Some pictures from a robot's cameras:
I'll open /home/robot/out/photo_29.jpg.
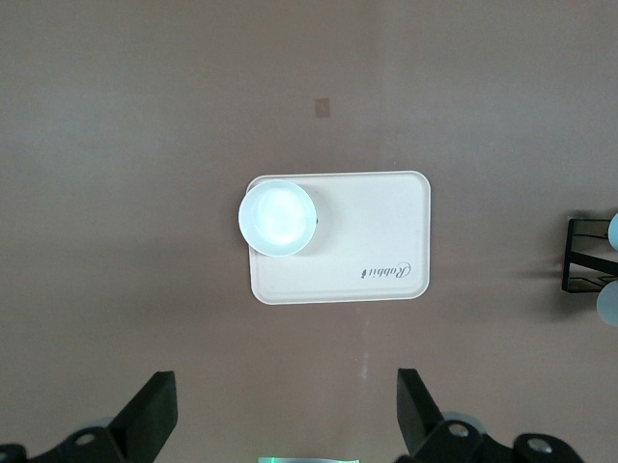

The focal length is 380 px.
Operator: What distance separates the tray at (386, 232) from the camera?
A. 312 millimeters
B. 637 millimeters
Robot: B
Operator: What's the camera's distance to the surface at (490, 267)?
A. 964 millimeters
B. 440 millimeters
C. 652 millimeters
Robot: C
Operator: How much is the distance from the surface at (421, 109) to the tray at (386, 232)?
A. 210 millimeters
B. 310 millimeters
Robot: A
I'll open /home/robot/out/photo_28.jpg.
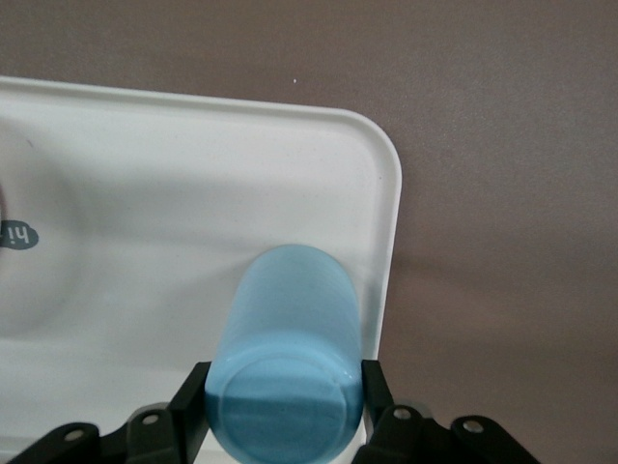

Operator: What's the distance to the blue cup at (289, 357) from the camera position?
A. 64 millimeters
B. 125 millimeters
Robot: B
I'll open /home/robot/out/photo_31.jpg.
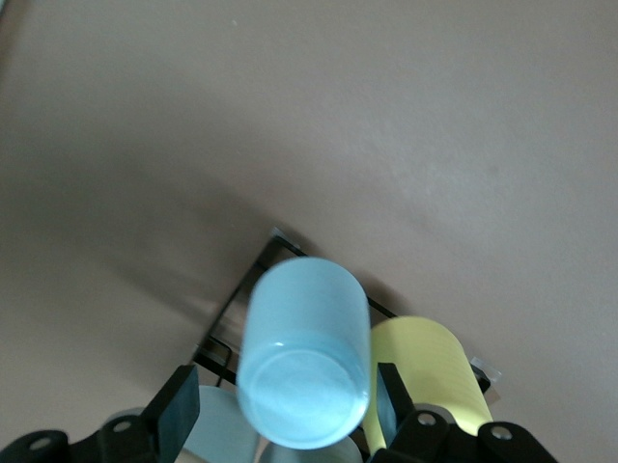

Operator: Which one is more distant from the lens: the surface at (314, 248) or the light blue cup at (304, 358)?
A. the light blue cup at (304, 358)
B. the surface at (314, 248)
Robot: B
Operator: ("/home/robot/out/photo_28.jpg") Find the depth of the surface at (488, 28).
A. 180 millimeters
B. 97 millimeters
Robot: A
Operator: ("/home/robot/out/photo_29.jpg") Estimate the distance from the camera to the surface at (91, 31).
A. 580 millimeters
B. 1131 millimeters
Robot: A
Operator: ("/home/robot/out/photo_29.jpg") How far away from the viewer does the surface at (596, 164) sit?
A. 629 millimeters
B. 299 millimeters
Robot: A
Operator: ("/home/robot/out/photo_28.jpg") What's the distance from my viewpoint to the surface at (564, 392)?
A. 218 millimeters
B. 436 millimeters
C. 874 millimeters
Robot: A
